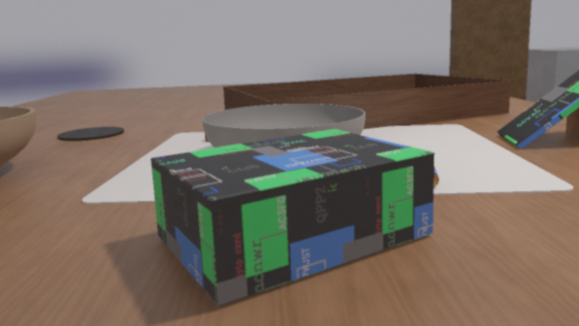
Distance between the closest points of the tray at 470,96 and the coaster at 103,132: 16.5 cm
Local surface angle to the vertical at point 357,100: 0°
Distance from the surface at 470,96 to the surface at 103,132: 53.3 cm
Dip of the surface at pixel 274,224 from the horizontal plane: 90°
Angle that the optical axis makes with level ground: 14°
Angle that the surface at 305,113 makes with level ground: 79°
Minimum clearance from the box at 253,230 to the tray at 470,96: 22.8 cm
